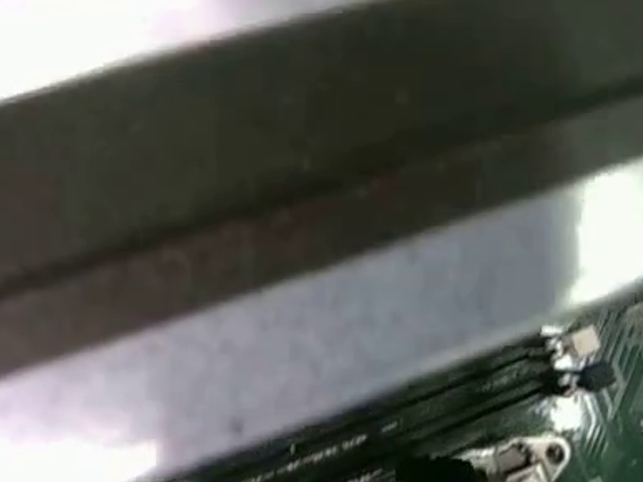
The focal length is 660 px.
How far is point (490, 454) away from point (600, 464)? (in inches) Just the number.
1.4

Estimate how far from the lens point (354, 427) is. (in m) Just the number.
0.178

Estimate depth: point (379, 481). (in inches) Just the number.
7.0

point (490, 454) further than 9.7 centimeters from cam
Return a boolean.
True

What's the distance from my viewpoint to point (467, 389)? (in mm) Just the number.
180

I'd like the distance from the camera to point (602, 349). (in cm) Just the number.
18.6

